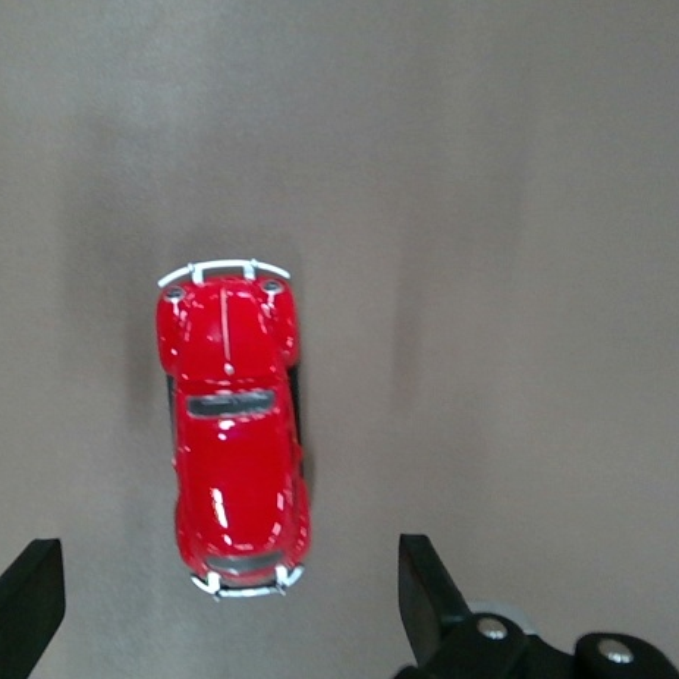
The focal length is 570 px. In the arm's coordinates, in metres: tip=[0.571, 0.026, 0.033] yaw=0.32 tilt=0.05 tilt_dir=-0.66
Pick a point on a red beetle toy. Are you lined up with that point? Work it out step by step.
Red beetle toy: pixel (232, 445)
Where the gripper would land: (235, 530)
Error right in the picture ≈ 0.000 m
Error up in the picture ≈ 0.028 m
Picture right, in the arm's axes = (cos(yaw), sin(yaw)) = (cos(0.32), sin(0.32)) = (0.949, 0.315)
Picture up, in the arm's axes = (-sin(yaw), cos(yaw)) = (-0.315, 0.949)
Move = error right * picture right + error up * picture up = 0.000 * (0.949, 0.315) + 0.028 * (-0.315, 0.949) = (-0.009, 0.027) m
Goal = tip + move = (0.571, 0.026) + (-0.009, 0.027) = (0.562, 0.053) m
Distance to move = sqrt((-0.009)^2 + 0.027^2) = 0.028 m
Lined up (within 0.02 m)? 0.028 >= 0.02, so no
